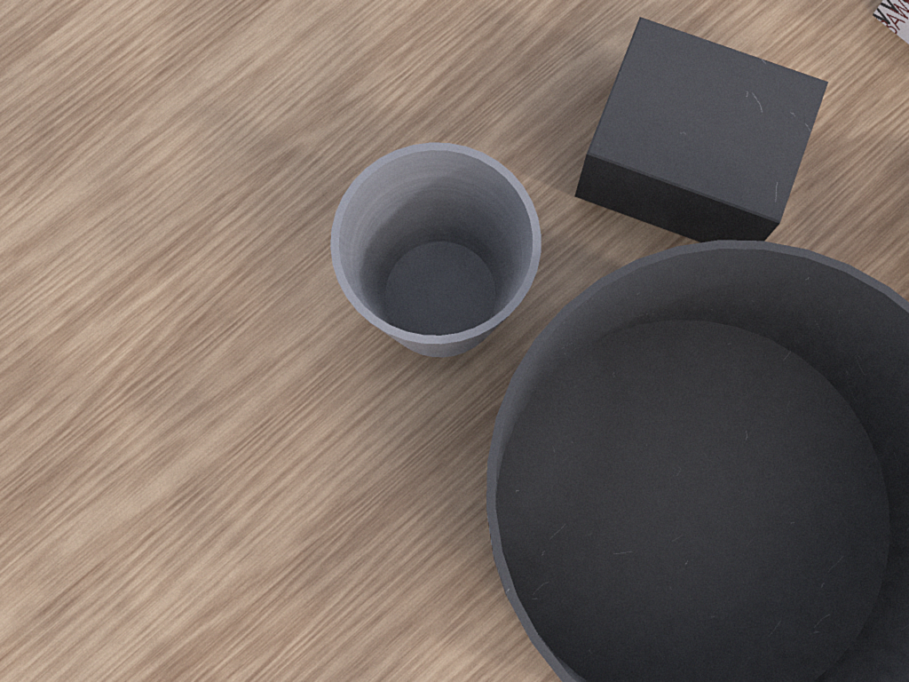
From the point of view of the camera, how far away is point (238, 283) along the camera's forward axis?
0.46m

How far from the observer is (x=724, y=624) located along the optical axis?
0.43 metres

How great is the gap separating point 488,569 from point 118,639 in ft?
0.49

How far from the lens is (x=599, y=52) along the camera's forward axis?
0.48 meters

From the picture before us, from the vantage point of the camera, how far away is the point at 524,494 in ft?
1.44

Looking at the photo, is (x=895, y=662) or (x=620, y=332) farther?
(x=620, y=332)

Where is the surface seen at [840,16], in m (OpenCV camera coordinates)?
(0.174, -0.147, 0.488)

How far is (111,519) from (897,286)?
34.3 cm

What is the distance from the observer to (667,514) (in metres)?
0.44

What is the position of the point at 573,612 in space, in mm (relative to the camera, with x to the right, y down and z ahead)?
(47, 107, 428)

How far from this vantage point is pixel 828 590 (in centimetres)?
42.9

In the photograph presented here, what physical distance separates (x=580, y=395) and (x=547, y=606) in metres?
0.09

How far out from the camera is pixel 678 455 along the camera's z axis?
0.44 m

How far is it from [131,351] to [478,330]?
0.17 m

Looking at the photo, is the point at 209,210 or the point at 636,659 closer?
the point at 636,659

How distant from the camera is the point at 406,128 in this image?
478mm

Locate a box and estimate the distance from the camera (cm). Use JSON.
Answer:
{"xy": [699, 137], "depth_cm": 42.3}
